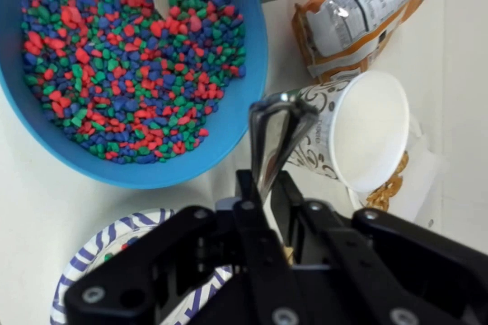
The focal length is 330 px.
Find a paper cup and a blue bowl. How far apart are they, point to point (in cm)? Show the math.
Paper cup: pixel (350, 149), depth ≈ 24.3 cm
Blue bowl: pixel (157, 175), depth ≈ 22.5 cm
Difference across the image ≈ 14.0 cm
Depth difference = 24.3 - 22.5 = 1.8 cm
Distance = √(difference across the image² + depth difference²) = √(14.0² + 1.8²) = 14.1 cm
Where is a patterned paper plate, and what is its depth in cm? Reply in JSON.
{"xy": [119, 235], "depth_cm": 24.3}
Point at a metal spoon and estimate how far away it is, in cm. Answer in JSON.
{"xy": [282, 115], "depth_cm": 14.4}
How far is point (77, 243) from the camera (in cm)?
26.4
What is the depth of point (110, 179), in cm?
20.3
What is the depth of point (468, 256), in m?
0.099
